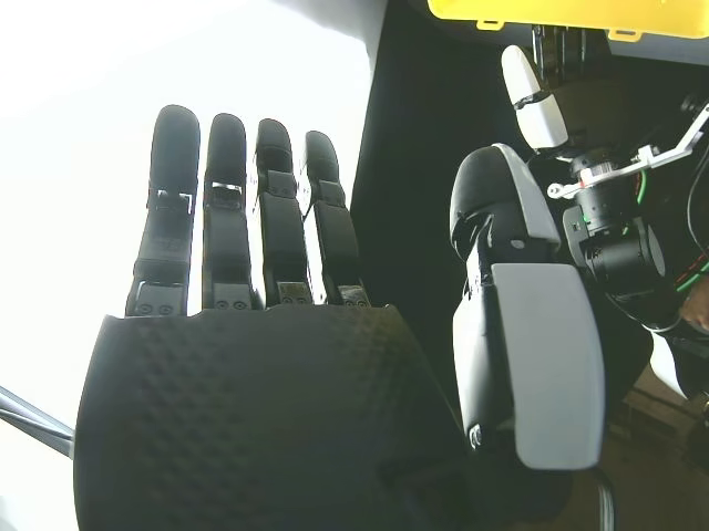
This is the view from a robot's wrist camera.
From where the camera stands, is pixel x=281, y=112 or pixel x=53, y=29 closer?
Comparing how far pixel x=281, y=112 and pixel x=53, y=29 are from the camera, the nearer is pixel x=53, y=29.
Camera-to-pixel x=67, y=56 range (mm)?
The z-distance from the camera to pixel x=67, y=56 is 291 millimetres.
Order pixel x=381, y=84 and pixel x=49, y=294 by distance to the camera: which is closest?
Of pixel x=381, y=84 and pixel x=49, y=294, nearest the camera position is pixel x=49, y=294.
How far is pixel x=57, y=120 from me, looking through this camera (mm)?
Seen from the camera, pixel x=57, y=120 lies at a depth of 298 millimetres.
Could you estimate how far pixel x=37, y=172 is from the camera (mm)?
The range from the camera to pixel x=37, y=172 is 298 millimetres.
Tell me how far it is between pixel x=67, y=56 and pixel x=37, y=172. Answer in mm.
The vector from pixel x=67, y=56 to pixel x=37, y=172 has a length of 105 millimetres.
